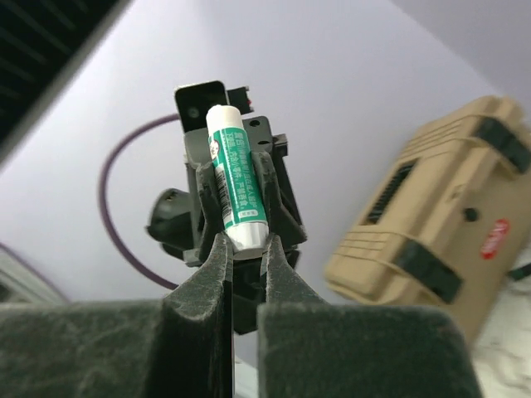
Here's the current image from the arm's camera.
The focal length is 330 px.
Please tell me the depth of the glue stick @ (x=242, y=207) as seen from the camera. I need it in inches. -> approximately 5.5 in
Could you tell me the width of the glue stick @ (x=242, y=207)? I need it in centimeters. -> approximately 1.8 cm
